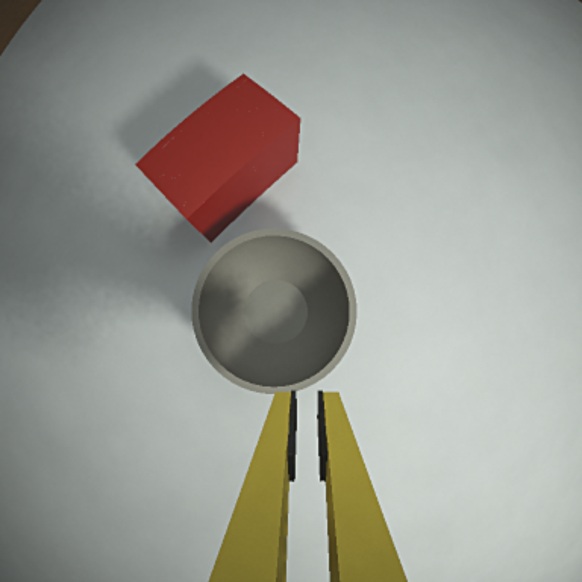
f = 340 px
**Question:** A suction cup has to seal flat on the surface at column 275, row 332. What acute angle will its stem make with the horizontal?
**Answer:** 90 deg

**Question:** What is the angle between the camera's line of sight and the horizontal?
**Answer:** 86 deg

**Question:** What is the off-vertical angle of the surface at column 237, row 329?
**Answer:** 46 deg

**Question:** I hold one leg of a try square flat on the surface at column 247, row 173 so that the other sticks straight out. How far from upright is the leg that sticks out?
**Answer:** 89 deg

